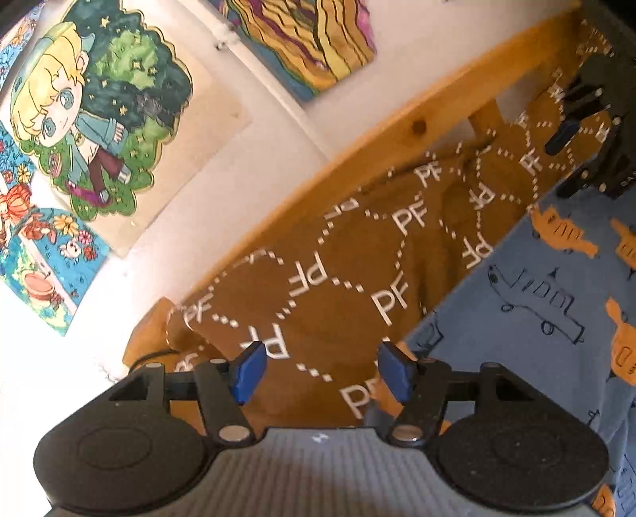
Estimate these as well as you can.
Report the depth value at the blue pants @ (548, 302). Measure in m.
0.177 m
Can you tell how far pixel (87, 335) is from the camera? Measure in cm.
39.4 cm
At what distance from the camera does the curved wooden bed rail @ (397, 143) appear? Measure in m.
0.299 m
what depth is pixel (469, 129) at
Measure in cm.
31.0 cm
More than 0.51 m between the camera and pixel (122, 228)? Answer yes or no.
No
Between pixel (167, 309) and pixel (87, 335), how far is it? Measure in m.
0.224 m
